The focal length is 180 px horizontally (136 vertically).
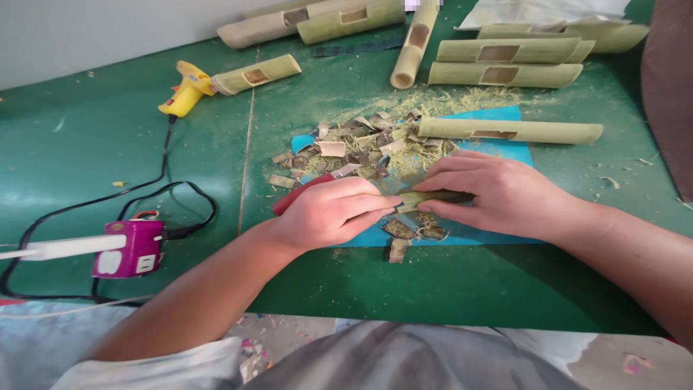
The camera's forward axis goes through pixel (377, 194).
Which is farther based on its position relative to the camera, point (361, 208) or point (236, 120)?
point (236, 120)

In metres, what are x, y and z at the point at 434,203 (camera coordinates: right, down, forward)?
(0.056, 0.012, 0.172)

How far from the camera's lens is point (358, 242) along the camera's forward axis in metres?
0.215

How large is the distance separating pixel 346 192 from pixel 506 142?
202mm

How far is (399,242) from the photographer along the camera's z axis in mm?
200

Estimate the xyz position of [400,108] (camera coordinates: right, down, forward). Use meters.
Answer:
(0.031, -0.155, 0.241)

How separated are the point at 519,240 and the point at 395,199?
141 mm

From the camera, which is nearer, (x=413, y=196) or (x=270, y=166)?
(x=413, y=196)

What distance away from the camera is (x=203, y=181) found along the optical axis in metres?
0.277

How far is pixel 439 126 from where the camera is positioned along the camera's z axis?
199 millimetres

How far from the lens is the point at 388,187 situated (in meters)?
0.220

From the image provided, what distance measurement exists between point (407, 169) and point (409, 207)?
68 millimetres

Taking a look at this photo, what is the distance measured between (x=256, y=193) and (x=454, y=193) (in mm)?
265

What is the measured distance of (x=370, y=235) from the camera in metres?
0.214

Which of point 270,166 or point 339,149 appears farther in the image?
point 270,166

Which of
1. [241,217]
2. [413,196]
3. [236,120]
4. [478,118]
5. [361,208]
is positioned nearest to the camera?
[361,208]

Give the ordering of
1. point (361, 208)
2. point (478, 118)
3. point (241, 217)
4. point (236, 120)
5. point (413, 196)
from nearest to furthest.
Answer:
point (361, 208)
point (413, 196)
point (478, 118)
point (241, 217)
point (236, 120)

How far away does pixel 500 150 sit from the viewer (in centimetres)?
20.6

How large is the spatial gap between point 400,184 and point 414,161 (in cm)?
4.2

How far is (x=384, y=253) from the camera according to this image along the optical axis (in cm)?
20.8

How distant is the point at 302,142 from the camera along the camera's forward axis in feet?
0.832

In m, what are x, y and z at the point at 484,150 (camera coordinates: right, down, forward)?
(0.128, -0.069, 0.210)

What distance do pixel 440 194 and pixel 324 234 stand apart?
124 mm
